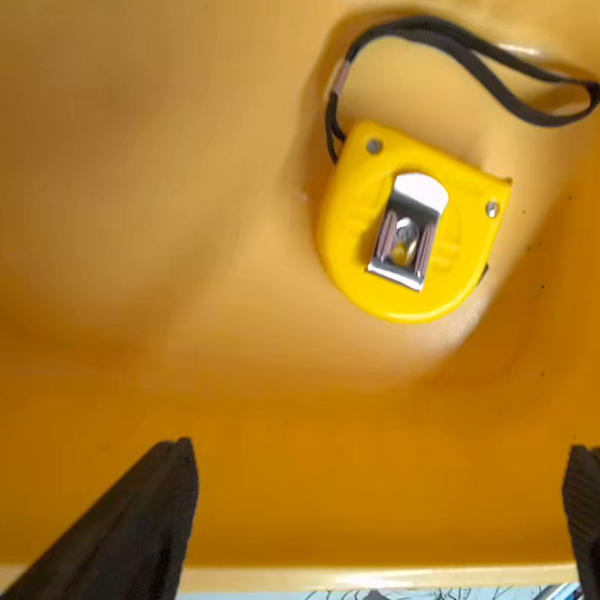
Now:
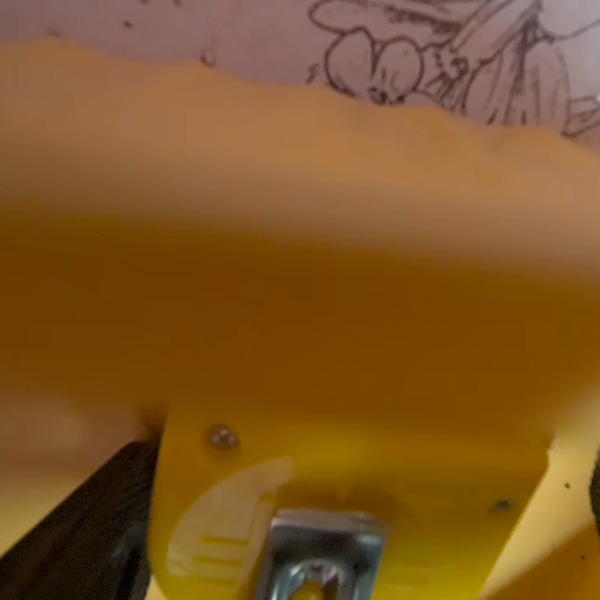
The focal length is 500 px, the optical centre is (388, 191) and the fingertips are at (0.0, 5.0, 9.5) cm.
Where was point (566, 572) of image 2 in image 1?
[532, 297]
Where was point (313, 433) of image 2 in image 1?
[413, 150]
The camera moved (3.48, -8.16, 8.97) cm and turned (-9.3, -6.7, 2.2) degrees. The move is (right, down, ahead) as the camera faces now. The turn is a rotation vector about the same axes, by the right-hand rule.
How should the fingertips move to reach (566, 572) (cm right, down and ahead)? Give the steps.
Match in image 1: (532, 297)
Lens distortion: small
With the camera's turn undone = (532, 297) rotated by (9.3, 6.7, -2.2) degrees = (597, 210)
Parallax in y = 210 − 572 = -362 px
Pixels from centre = 210 − 191 = 19 px
Depth = (focal length × move down − pixels from centre × move ahead) ÷ parallax = (500 × (-8.16) − 19 × 8.97) ÷ (-362) = (-4080 − 170.43) ÷ (-362) = -4250.43 ÷ (-362) = 11.7 cm
Right of the camera ≈ 4.2 cm
Down from the camera ≈ 8.4 cm
From the fingertips = (right, down, depth) − fingertips = (4.2, 8.4, 11.7) − (0.0, 5.0, 9.5) = (4.2, 3.4, 2.2) cm
Between the fingers? no
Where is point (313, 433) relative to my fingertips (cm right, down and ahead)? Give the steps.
Match in image 1: (413, 150)
Lens distortion: small
With the camera's turn undone = (413, 150) rotated by (9.3, 6.7, -2.2) degrees = (471, 63)
Parallax in y = 63 − 433 = -370 px
Pixels from centre = 63 − 191 = -128 px
Depth = (focal length × move down − pixels from centre × move ahead) ÷ parallax = (500 × (-8.16) − (-128) × 8.97) ÷ (-370) = (-4080 − (-1148.16)) ÷ (-370) = -2931.84 ÷ (-370) = 7.9 cm
Right of the camera ≈ -1.2 cm
Down from the camera ≈ 3.6 cm
From the fingertips = (right, down, depth) − fingertips = (-1.2, 3.6, 7.9) − (0.0, 5.0, 9.5) = (-1.2, -1.4, -1.6) cm
Between the fingers? no
